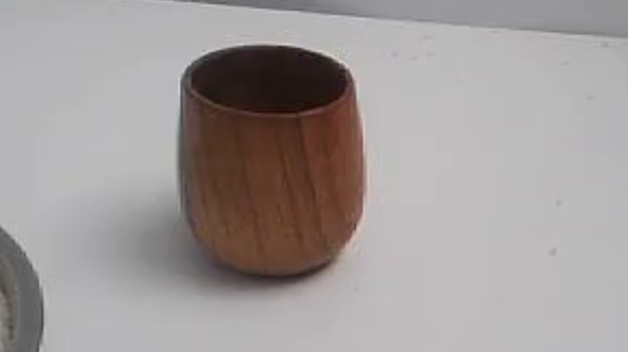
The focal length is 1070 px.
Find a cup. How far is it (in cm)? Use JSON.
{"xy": [270, 159], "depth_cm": 40.2}
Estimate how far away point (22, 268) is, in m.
0.384
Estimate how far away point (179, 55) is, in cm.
63.6
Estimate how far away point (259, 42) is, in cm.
66.3
